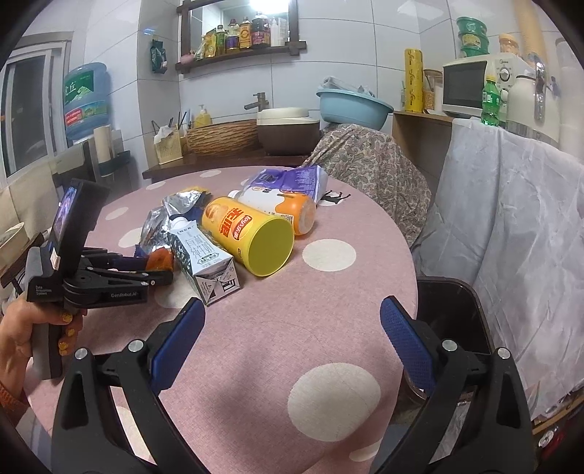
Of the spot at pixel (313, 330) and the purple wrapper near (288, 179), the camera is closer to the spot at pixel (313, 330).
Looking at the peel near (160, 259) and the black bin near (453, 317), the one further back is the black bin.
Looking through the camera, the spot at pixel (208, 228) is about 27.3 cm away.
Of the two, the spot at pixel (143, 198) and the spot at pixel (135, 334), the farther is the spot at pixel (143, 198).
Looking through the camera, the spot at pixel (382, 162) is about 79.1 cm away.
